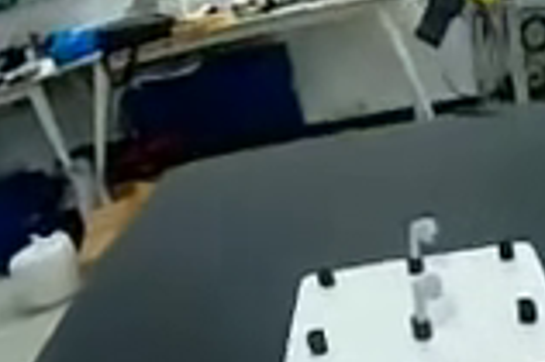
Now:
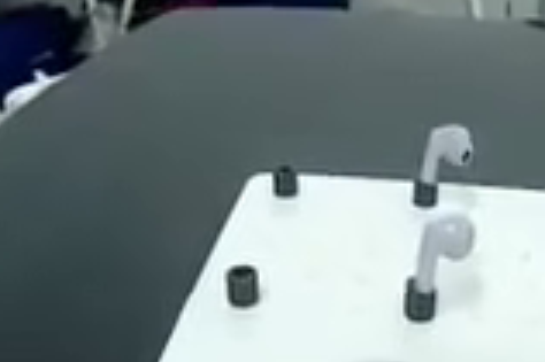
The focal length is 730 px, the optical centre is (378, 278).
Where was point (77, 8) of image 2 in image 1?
[53, 168]
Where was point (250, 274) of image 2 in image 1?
[319, 334]
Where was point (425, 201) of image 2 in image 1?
[416, 270]
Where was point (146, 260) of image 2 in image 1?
[244, 347]
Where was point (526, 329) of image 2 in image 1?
[486, 330]
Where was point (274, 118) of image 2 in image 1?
[293, 239]
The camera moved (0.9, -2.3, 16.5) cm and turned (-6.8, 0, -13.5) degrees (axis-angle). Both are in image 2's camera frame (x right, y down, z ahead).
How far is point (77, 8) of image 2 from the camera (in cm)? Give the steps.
In image 1: (53, 168)
Lens distortion: too large to triangulate
Depth by eye ~ 279.0 cm
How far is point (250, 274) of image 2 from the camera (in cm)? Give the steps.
In image 1: (319, 334)
Lens distortion: small
Without the rotation = (319, 334) rotated by (6.8, 0, 13.5) degrees = (318, 233)
Disparity in x = 318 - 250 = 68 px
Pixels from centre = 318 - 378 = -60 px
Depth = (focal length * move right - pixels from centre * move ahead) / disparity = (730 * 0.9 - (-60) * 16.5) / 68 = (657 - (-990)) / 68 = 1647 / 68 = 24.2 cm
